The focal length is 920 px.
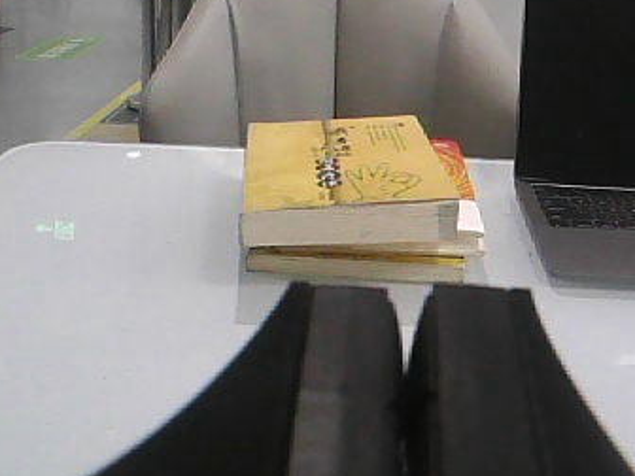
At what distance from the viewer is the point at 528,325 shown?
0.351 feet

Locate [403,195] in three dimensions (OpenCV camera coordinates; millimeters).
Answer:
(58, -28, 622)

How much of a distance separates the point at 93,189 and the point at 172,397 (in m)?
0.35

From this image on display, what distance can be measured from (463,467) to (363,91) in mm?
1158

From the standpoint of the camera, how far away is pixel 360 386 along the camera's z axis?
3.76 inches

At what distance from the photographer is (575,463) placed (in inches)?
3.25

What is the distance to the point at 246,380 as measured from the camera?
0.10 m

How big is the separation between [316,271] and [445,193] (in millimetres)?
107

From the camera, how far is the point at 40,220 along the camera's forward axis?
2.498 ft

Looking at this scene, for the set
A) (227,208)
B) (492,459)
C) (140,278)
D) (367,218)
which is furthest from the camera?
(227,208)

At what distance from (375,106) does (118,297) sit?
650 mm

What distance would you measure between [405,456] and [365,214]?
52.8 centimetres

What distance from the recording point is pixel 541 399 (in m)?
0.09

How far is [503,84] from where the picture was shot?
1.10m

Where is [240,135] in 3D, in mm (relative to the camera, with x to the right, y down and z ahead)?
(-97, -130, 1179)

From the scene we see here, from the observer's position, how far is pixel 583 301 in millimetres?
630

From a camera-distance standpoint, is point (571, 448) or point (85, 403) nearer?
point (571, 448)

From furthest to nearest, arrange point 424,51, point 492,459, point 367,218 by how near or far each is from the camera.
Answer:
point 424,51 → point 367,218 → point 492,459

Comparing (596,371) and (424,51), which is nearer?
(596,371)

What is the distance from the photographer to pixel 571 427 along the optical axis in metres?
0.09

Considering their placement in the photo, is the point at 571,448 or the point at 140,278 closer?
the point at 571,448

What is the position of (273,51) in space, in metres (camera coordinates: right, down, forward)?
(-0.058, -0.239, 1.186)

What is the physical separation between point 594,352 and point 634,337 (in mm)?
36
